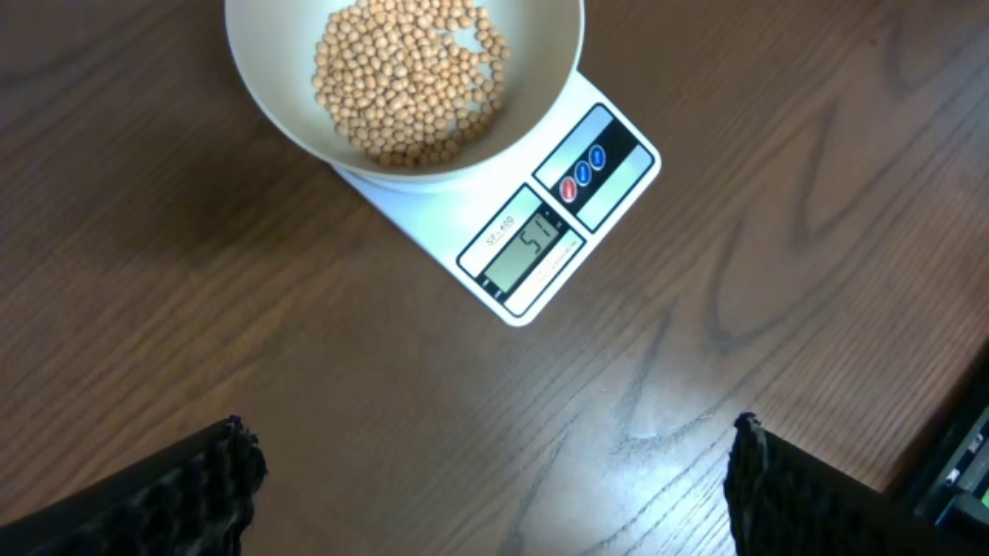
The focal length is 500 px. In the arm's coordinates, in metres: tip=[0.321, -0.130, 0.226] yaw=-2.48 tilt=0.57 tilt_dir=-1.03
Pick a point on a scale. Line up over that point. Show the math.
Scale: at (513, 229)
Spot straight below the gripper: (467, 370)
Offset right in the image ≈ 0.027 m
Offset up in the image ≈ 0.089 m
Image right, in the arm's axes = (cos(yaw), sin(yaw)) = (cos(-2.48), sin(-2.48)) = (-0.789, -0.614)
Image up, in the arm's axes = (-sin(yaw), cos(yaw)) = (0.614, -0.789)
Move = offset right · image right + offset up · image up = 0.027 · (-0.789, -0.614) + 0.089 · (0.614, -0.789) = (0.033, -0.087) m
Goal = tip + move = (0.321, -0.130) + (0.033, -0.087) = (0.354, -0.217) m
Length of the move = √(0.033² + (-0.087)²) = 0.093 m
Lined up before moving (within 0.02 m)? 0.093 ≥ 0.02, so no
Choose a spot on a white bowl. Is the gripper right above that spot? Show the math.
White bowl: at (275, 28)
Spot straight below the gripper: (467, 370)
Offset right in the image ≈ -0.102 m
Offset up in the image ≈ 0.177 m
Image right, in the arm's axes = (cos(yaw), sin(yaw)) = (cos(-2.48), sin(-2.48)) = (-0.789, -0.614)
Image up, in the arm's axes = (-sin(yaw), cos(yaw)) = (0.614, -0.789)
Move = offset right · image right + offset up · image up = -0.102 · (-0.789, -0.614) + 0.177 · (0.614, -0.789) = (0.189, -0.077) m
Goal = tip + move = (0.321, -0.130) + (0.189, -0.077) = (0.510, -0.207) m
Length of the move = √(0.189² + (-0.077)²) = 0.204 m
Lined up (within 0.02 m)? 0.204 ≥ 0.02, so no
